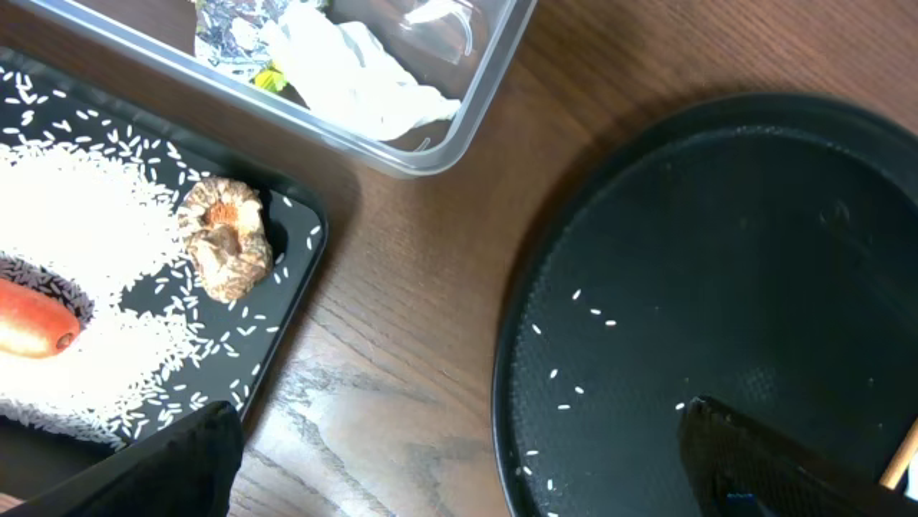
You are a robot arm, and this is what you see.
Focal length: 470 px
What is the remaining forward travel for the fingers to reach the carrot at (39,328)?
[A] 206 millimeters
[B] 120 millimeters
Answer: [B] 120 millimeters
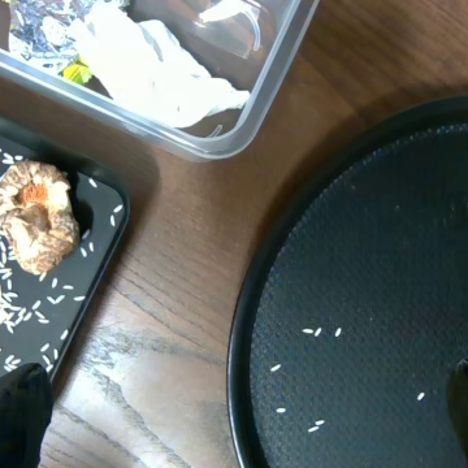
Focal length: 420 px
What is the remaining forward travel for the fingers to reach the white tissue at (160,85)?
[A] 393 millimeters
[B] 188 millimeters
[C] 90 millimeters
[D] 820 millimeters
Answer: [B] 188 millimeters
